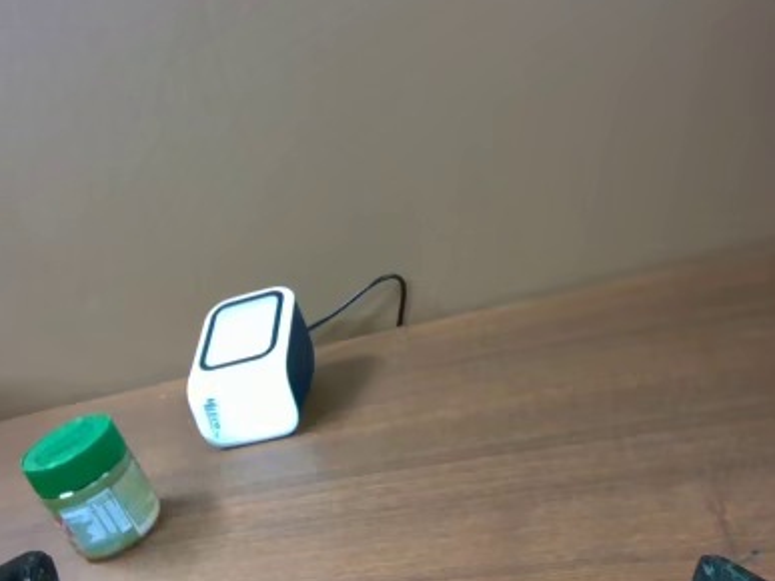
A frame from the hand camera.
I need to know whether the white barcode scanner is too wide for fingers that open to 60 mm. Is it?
yes
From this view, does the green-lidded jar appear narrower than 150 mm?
yes
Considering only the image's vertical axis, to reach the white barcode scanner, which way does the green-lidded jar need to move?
up
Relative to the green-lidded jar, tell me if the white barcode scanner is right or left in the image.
right
